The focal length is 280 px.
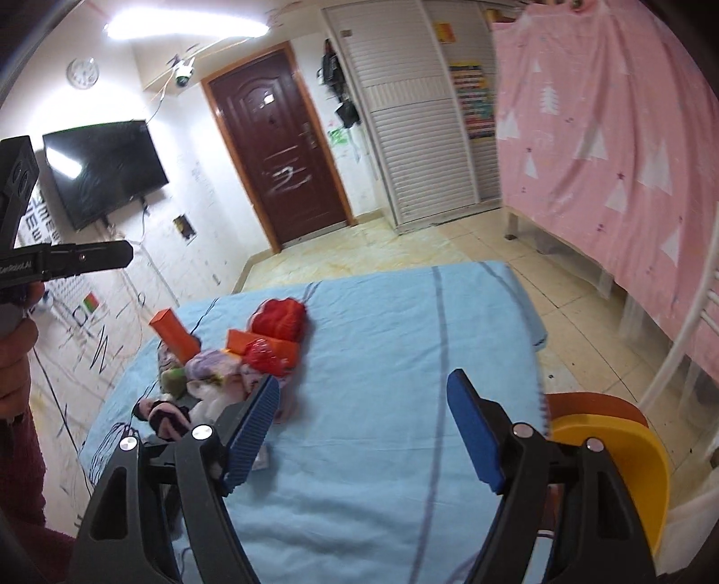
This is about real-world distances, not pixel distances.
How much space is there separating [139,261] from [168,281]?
0.864ft

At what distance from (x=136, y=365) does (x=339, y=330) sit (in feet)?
1.27

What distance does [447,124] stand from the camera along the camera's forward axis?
1721mm

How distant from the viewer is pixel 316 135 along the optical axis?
219.9 cm

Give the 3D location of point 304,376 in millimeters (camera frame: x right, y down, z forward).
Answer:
(-52, 65, 246)

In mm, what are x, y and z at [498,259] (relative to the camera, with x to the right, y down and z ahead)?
(865, -298, 1573)

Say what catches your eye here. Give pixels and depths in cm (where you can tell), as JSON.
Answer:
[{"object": "orange chair seat", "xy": [598, 404]}, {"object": "brown door", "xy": [278, 149], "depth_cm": 222.5}, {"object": "wall television", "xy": [104, 170]}, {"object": "yellow bin", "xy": [619, 466]}]

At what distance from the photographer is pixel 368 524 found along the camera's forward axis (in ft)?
0.41

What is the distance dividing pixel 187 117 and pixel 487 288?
2932 millimetres

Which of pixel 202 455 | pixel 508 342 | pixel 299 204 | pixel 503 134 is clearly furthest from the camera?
pixel 299 204

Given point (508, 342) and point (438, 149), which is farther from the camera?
point (438, 149)

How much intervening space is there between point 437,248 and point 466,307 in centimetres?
175.0

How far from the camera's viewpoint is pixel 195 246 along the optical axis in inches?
70.15

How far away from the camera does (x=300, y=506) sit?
0.14 metres

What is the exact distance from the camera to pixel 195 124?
1.83 metres

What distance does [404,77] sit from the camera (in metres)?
1.48

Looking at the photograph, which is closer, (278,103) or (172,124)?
(172,124)

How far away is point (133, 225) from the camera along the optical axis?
3.652ft
